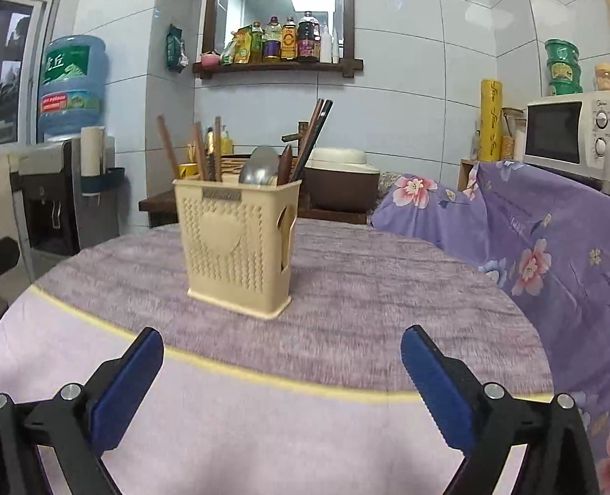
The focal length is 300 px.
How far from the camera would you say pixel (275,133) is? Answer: 1277 mm
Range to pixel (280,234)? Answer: 316 mm
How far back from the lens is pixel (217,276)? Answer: 350 mm
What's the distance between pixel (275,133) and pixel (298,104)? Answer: 171 mm
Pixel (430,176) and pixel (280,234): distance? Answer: 1178 mm
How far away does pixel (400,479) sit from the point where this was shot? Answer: 151 mm
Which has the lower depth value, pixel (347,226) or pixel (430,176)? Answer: Pixel (347,226)
